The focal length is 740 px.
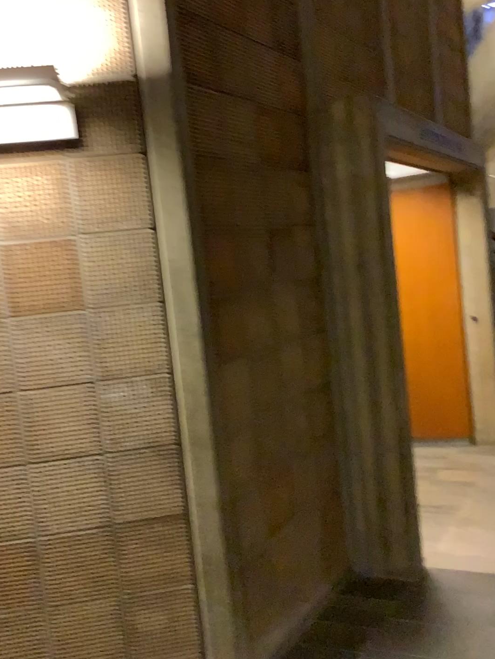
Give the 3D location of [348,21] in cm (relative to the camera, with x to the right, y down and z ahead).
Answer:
(54, -164, 393)

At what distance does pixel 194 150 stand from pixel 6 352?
3.11 ft

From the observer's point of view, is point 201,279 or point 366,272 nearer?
point 201,279

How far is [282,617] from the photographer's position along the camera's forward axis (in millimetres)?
3004

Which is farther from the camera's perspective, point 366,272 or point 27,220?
point 366,272

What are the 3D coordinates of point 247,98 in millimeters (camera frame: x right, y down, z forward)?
(-1, -923, 2956)

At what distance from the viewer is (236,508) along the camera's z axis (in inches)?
108

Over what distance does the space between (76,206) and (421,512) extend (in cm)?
282

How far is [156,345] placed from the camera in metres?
2.57

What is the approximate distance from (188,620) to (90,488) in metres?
0.60

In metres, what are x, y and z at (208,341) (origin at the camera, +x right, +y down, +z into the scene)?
(-0.13, 0.04, 2.58)

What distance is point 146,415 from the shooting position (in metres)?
2.59

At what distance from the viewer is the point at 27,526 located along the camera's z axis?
8.43ft

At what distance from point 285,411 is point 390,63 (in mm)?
2480

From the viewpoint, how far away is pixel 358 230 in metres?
3.40

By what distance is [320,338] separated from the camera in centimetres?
347

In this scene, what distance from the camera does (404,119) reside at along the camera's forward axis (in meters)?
3.89

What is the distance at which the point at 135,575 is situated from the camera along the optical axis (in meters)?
2.62

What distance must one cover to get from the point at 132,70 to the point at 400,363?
185 centimetres

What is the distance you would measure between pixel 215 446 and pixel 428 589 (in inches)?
56.5

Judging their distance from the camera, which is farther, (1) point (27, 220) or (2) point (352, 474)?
(2) point (352, 474)
